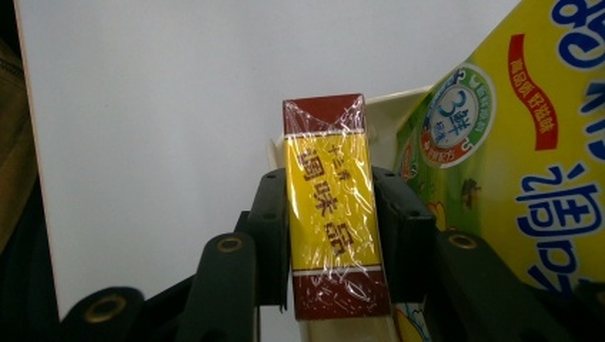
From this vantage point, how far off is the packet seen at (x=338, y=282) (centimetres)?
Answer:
8.2 cm
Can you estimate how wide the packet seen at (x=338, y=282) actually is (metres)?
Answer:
0.024 m
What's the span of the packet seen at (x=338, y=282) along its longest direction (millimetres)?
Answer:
63 mm
